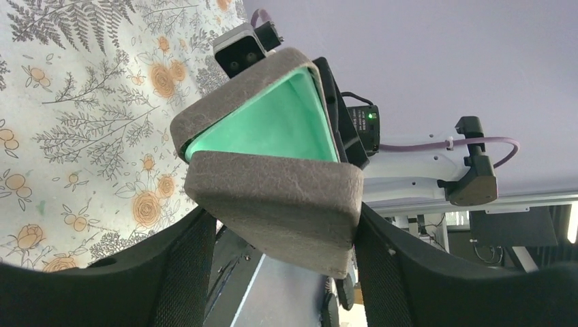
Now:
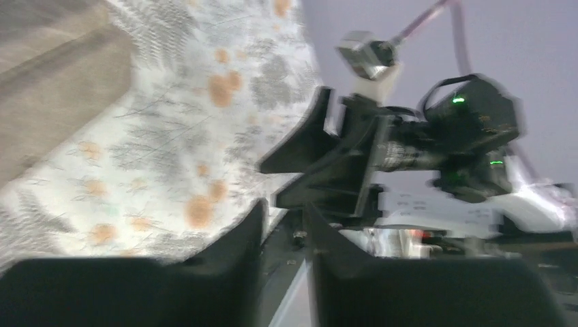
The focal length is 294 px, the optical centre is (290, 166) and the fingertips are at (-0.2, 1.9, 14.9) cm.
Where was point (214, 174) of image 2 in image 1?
[162, 168]
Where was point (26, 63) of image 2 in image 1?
out of view
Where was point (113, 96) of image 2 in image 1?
[39, 79]
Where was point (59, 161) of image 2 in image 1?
out of view
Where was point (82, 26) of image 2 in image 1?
out of view
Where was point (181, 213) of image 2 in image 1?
[129, 210]
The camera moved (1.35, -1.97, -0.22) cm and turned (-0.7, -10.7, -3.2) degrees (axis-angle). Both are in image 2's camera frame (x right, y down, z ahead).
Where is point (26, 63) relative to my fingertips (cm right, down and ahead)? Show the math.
Match in image 1: out of view, so can't triangulate
Estimated depth ≈ 19.1 cm
Right of the camera ≈ -17.4 cm
Down from the camera ≈ -6.8 cm
Offset = (right, down, depth) − fingertips = (-17.4, -6.8, 19.1) − (-0.2, 1.9, 14.9) = (-17.2, -8.7, 4.2) cm
Would the fingertips close on that exact spot? no
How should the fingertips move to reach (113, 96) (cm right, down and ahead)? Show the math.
Match in image 1: (39, 79)
Lens distortion: small
With the camera's turn undone = (39, 79) rotated by (0.7, 10.7, 3.2) degrees = (125, 75)
Parallax in y = 75 − 96 = -21 px
Pixels from centre = 75 − 166 = -91 px
Depth = (focal length × move down − pixels from centre × move ahead) ÷ parallax = (294 × (-1.97) − (-91) × (-0.22)) ÷ (-21) = (-579.18 − 20.02) ÷ (-21) = -599.2 ÷ (-21) = 28.5 cm
Right of the camera ≈ -17.4 cm
Down from the camera ≈ -6.9 cm
Offset = (right, down, depth) − fingertips = (-17.4, -6.9, 28.5) − (-0.2, 1.9, 14.9) = (-17.2, -8.8, 13.6) cm
Would the fingertips close on that exact spot? no
